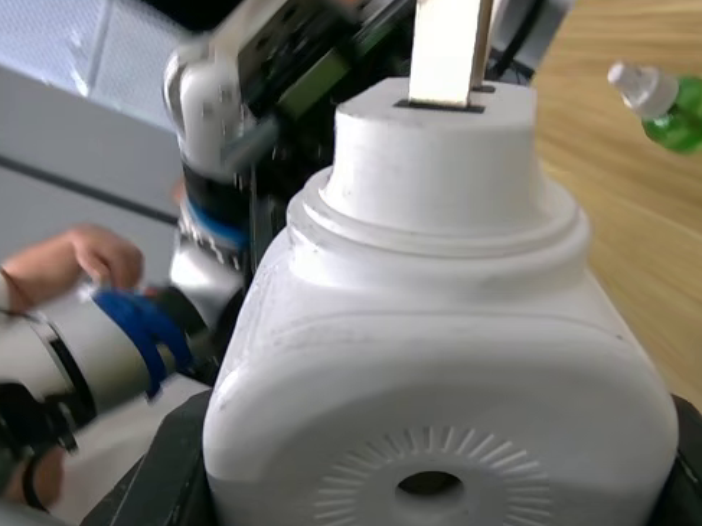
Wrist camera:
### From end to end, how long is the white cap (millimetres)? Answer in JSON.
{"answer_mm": 45}

